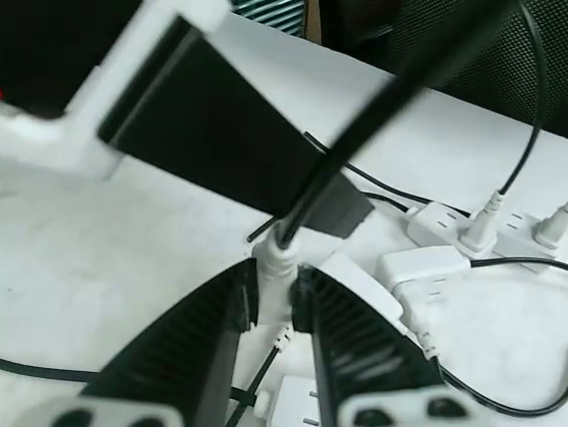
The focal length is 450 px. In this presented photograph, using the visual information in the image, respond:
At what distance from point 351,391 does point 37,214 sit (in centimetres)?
26.9

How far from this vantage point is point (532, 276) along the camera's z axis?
0.918 feet

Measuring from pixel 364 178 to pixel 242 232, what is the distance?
107mm

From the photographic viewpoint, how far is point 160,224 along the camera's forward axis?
0.291m

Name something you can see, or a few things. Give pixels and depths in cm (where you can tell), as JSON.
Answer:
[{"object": "white outlet socket block", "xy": [298, 409], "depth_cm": 19.7}, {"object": "black cord", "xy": [290, 224]}]

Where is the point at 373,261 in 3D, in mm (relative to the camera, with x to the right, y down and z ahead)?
(56, 30, 281)

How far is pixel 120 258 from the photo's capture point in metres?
0.270

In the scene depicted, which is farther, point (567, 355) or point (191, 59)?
point (567, 355)

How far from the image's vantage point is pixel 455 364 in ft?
0.770

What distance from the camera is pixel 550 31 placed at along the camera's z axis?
396mm

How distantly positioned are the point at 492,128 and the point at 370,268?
216 millimetres

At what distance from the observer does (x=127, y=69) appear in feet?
0.261

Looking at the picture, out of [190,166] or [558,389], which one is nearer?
[190,166]

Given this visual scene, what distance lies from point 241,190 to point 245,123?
0.015m

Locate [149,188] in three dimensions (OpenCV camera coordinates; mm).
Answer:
(-93, -18, 316)

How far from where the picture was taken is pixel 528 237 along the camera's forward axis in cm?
27.7

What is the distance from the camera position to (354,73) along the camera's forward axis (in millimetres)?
460

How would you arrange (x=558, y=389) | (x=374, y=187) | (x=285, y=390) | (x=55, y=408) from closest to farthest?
(x=55, y=408) < (x=285, y=390) < (x=558, y=389) < (x=374, y=187)
